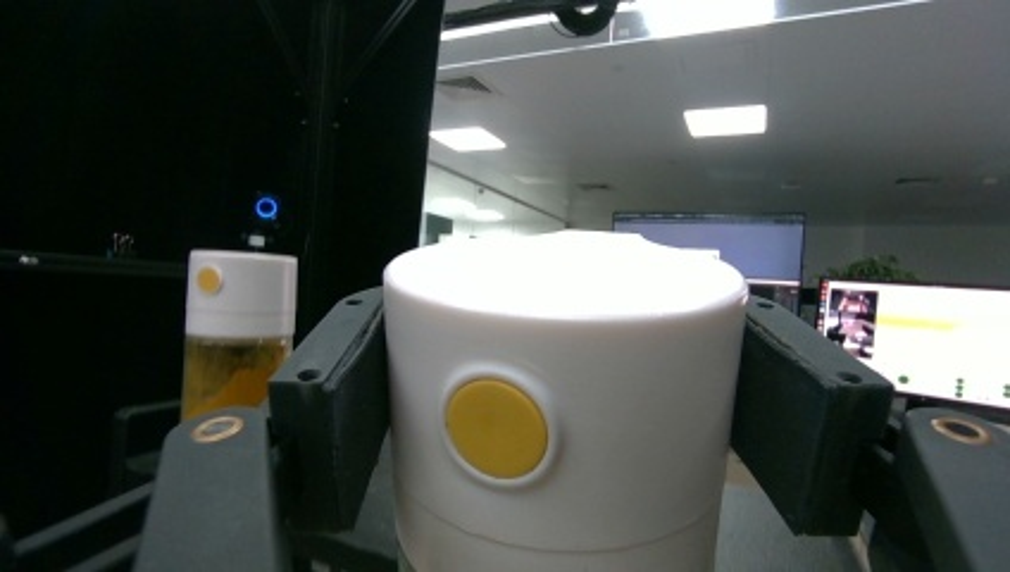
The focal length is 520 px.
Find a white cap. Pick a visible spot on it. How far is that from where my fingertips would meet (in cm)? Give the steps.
Where the fingertips would meet: pixel (545, 316), depth ≈ 11.2 cm
White cap: pixel (239, 282), depth ≈ 25.1 cm
Ahead = object depth − fingertip depth = 25.1 − 11.2 = 13.9 cm
Right of the fingertips ≈ -13.8 cm
Down from the fingertips ≈ -0.8 cm
Straight-line distance = √(ahead² + right² + down²) = √(13.9² + (-13.8)² + (-0.8)²) = 19.6 cm
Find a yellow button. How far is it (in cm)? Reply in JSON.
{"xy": [496, 425], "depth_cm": 7.0}
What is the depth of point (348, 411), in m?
0.08
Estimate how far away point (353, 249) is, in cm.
138.8
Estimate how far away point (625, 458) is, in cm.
7.1
